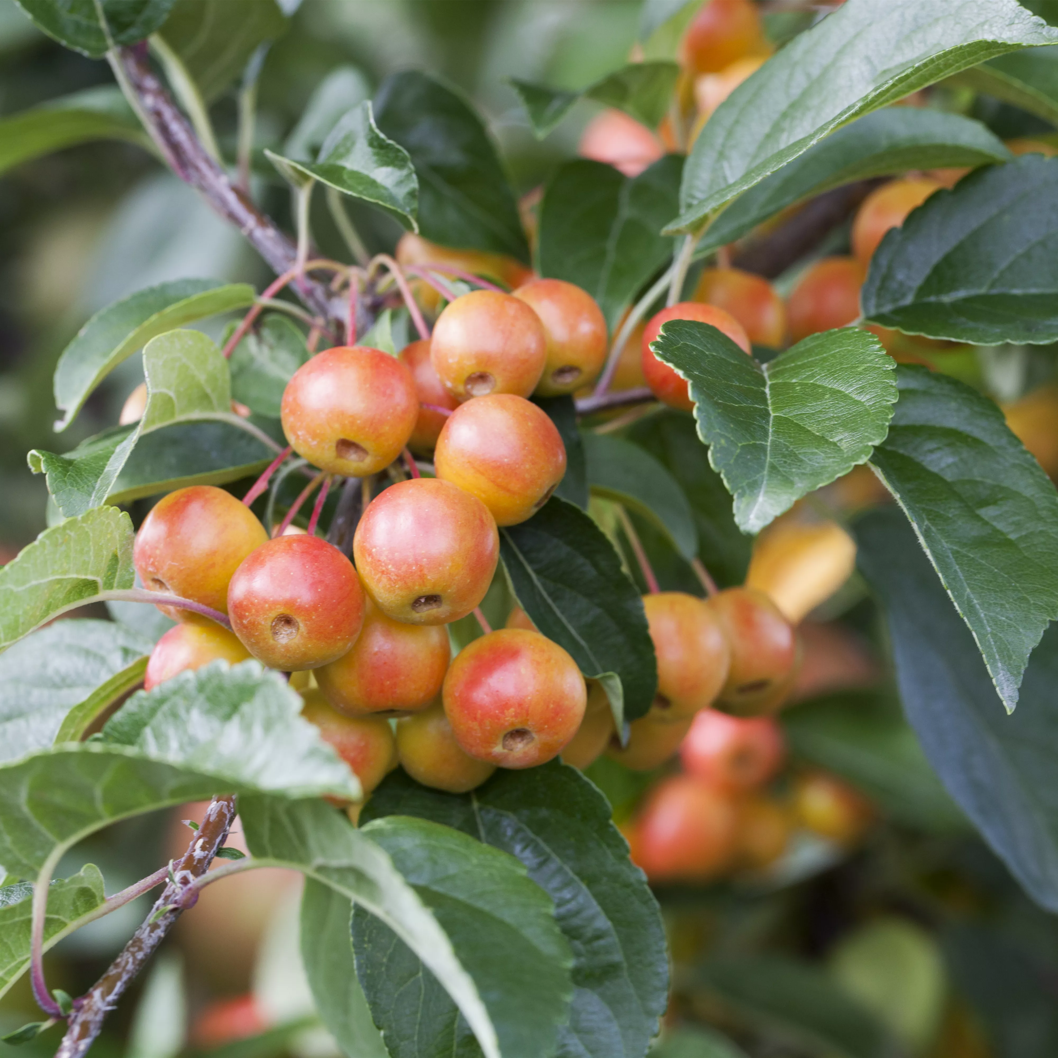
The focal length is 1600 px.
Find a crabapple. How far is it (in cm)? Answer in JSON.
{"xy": [514, 698], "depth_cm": 25.9}
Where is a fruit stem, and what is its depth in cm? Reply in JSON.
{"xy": [638, 550], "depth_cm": 32.9}
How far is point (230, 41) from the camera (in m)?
0.363
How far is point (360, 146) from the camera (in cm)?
27.9
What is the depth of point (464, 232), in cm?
34.1
